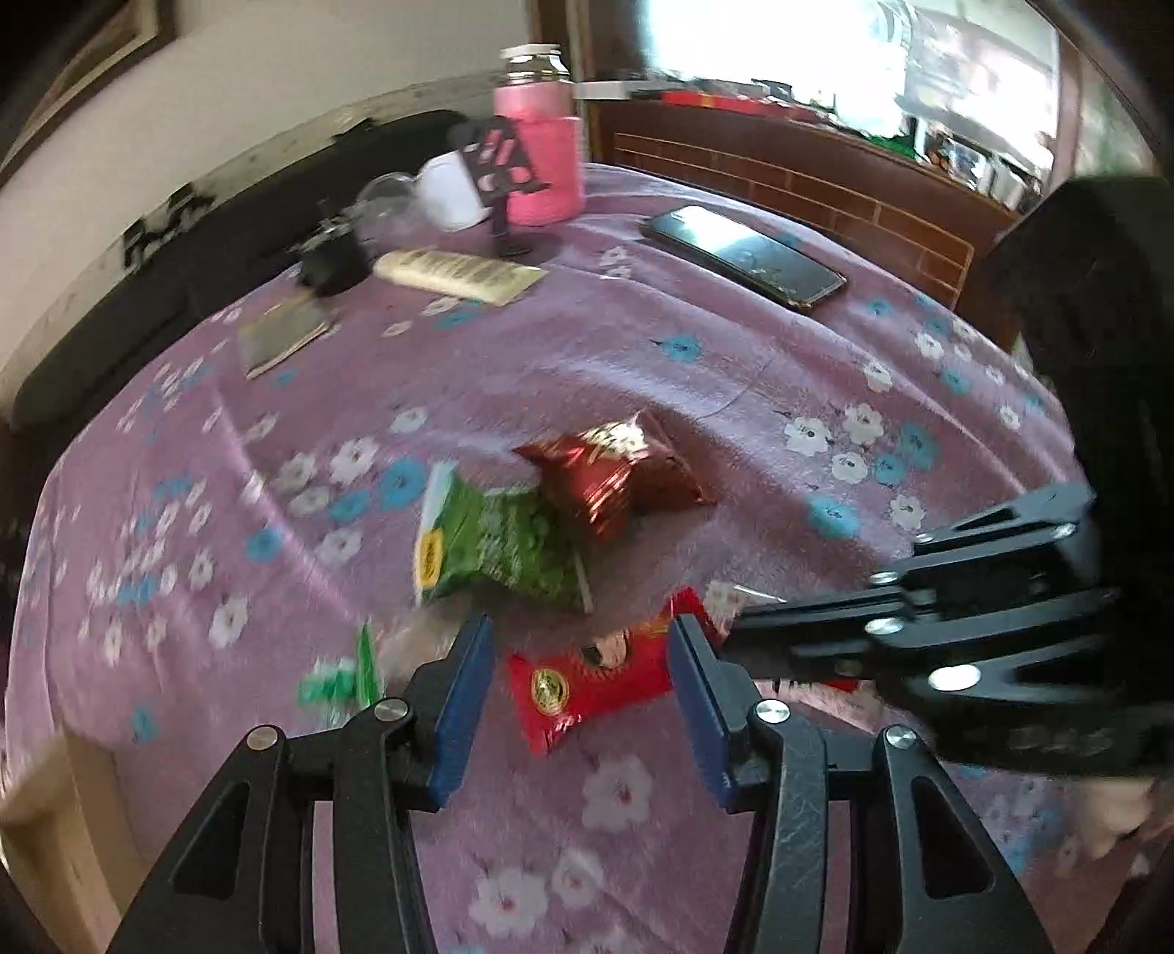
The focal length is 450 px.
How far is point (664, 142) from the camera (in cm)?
83.4
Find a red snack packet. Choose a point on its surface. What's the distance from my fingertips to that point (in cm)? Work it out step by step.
Where the fingertips would meet: pixel (579, 623), depth ≈ 13.1 cm
Red snack packet: pixel (613, 468), depth ≈ 15.6 cm
Forward = object depth − fingertip depth = 15.6 − 13.1 = 2.5 cm
Right of the fingertips ≈ 1.2 cm
Down from the fingertips ≈ -4.8 cm
Straight-line distance = √(forward² + right² + down²) = √(2.5² + 1.2² + (-4.8)²) = 5.5 cm
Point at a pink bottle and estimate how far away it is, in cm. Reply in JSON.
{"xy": [552, 133], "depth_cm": 28.2}
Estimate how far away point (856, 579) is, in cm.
14.8
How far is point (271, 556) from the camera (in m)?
0.171
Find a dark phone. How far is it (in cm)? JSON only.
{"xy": [739, 253], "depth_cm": 28.1}
